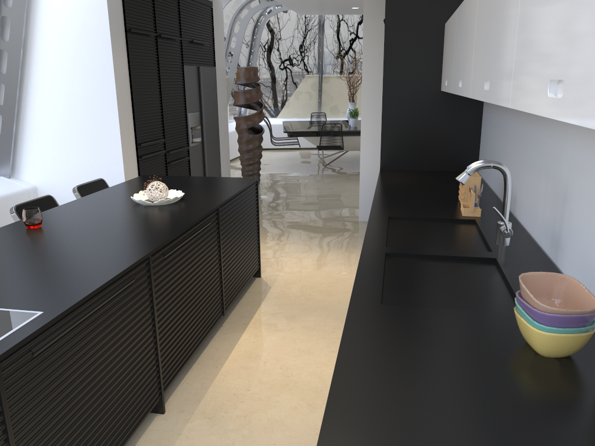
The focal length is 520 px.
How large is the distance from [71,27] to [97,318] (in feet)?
11.8

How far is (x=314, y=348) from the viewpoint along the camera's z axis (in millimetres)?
3205

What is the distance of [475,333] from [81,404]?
1418 millimetres

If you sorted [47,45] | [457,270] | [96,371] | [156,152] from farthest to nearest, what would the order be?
[156,152]
[47,45]
[457,270]
[96,371]

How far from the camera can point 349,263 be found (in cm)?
470

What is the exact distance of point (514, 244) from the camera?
2425 millimetres

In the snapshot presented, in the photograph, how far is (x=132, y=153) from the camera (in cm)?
502

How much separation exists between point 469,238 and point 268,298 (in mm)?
1822

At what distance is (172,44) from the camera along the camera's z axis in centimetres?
572

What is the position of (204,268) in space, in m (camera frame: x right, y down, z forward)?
(-0.56, 0.27, 3.08)

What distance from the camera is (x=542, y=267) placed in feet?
6.96

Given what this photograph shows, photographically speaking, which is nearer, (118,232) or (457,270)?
(457,270)

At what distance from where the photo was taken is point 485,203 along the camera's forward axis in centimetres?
322

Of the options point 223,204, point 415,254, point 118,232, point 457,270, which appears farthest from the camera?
point 223,204

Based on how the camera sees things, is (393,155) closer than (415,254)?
No

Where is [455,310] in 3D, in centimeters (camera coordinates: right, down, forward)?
(53, 30, 173)

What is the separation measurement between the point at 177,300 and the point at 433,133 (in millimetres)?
2669

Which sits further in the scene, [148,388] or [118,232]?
[118,232]

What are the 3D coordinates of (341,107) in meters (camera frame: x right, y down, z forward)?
(1.08, -2.83, 12.66)

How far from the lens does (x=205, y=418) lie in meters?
2.55

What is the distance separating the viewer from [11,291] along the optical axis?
1.93 meters

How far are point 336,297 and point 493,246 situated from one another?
1.75m

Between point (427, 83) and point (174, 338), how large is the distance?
2.90 meters
